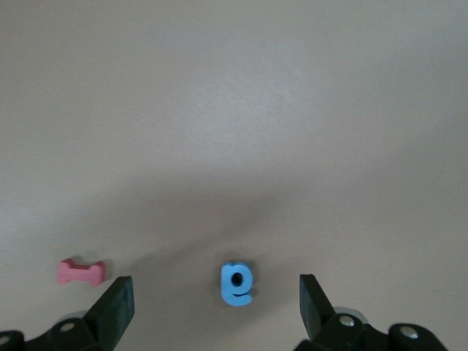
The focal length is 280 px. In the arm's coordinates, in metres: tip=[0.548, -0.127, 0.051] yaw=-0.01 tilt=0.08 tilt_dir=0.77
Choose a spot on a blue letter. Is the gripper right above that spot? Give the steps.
Blue letter: at (236, 274)
Spot straight below the gripper: (217, 249)
Error right in the picture ≈ 0.014 m
Error up in the picture ≈ -0.020 m
Picture right, in the arm's axes = (cos(yaw), sin(yaw)) = (cos(-0.01), sin(-0.01)) = (1.000, -0.010)
Picture up, in the arm's axes = (-sin(yaw), cos(yaw)) = (0.010, 1.000)
Move = error right * picture right + error up * picture up = 0.014 * (1.000, -0.010) + (-0.020) * (0.010, 1.000) = (0.014, -0.020) m
Goal = tip + move = (0.548, -0.127) + (0.014, -0.020) = (0.562, -0.147) m
Distance to move = sqrt(0.014^2 + (-0.020)^2) = 0.024 m
Lined up (within 0.02 m)? 0.024 >= 0.02, so no
